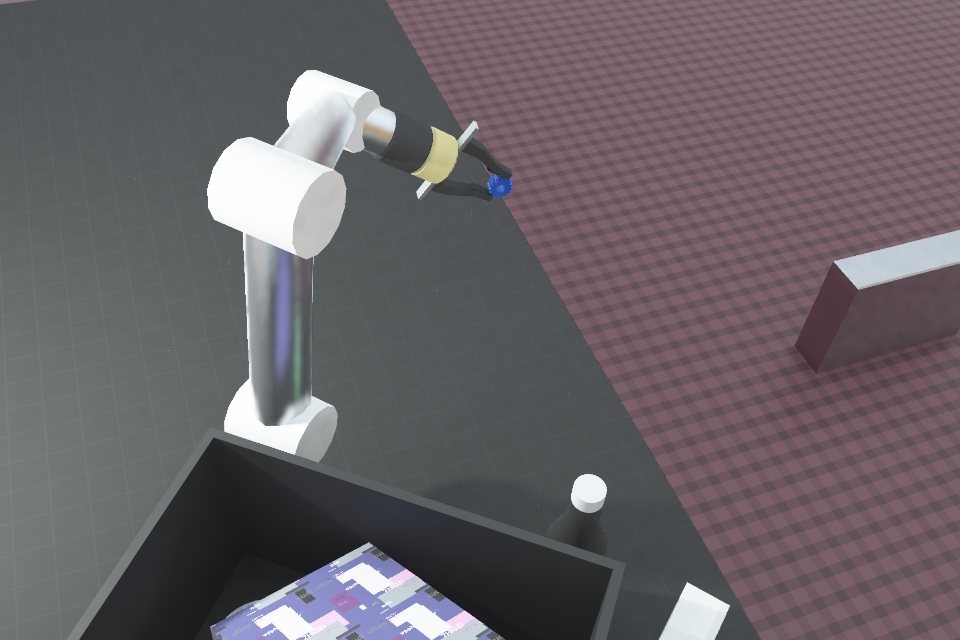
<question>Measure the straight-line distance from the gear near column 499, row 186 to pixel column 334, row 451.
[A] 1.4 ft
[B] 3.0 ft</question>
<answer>A</answer>
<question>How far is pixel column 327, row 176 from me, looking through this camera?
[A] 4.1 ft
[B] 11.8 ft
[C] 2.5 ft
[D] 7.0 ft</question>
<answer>C</answer>
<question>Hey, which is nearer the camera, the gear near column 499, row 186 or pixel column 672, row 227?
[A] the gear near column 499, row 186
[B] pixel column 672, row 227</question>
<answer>A</answer>
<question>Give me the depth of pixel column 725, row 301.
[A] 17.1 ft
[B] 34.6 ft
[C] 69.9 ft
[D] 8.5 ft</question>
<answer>D</answer>
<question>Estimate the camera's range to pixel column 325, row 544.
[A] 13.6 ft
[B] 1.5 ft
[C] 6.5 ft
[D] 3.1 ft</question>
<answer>D</answer>
